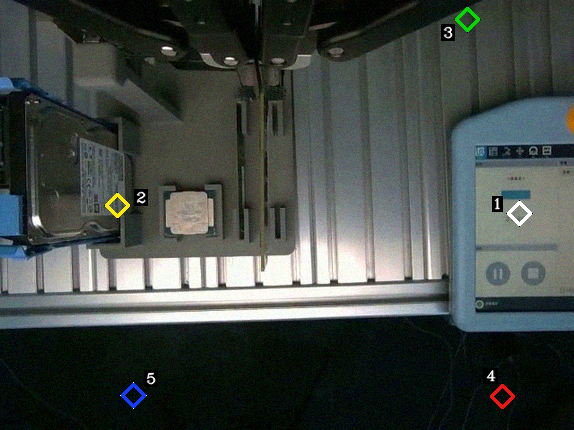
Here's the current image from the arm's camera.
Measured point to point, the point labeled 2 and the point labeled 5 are 1.149 meters apart.
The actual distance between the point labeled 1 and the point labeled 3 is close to 0.214 meters.
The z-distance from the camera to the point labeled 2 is 0.334 meters.
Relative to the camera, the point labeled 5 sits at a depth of 1.208 meters.
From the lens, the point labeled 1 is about 0.342 meters away.
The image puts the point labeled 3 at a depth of 0.374 meters.
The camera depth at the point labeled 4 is 1.238 meters.
